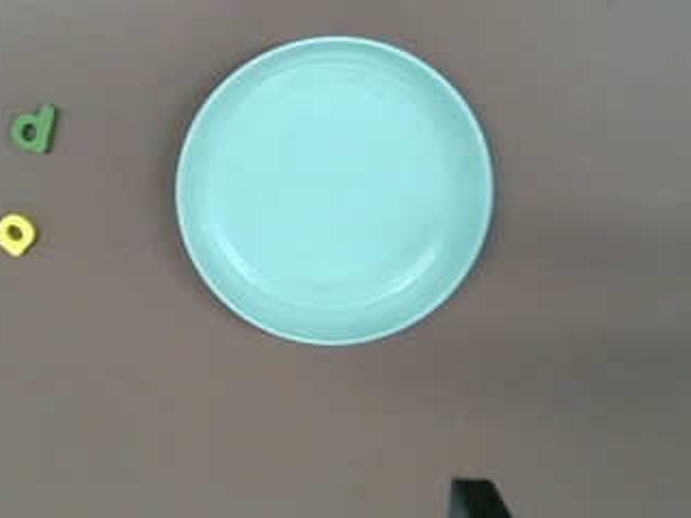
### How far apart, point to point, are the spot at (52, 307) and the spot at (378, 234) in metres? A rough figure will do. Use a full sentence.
Between the spot at (52, 307) and the spot at (378, 234), the distance is 0.23 m.

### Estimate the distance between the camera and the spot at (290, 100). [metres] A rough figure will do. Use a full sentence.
Along the camera's viewing axis, the spot at (290, 100) is 0.53 m out.

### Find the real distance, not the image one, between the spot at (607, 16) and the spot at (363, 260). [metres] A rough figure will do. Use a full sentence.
distance from the spot at (607, 16) to the spot at (363, 260) is roughly 0.22 m

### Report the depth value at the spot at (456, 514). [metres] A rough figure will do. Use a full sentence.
As far as I can tell, the spot at (456, 514) is 0.15 m from the camera.

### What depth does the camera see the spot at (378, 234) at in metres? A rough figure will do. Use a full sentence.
As far as I can tell, the spot at (378, 234) is 0.56 m from the camera.

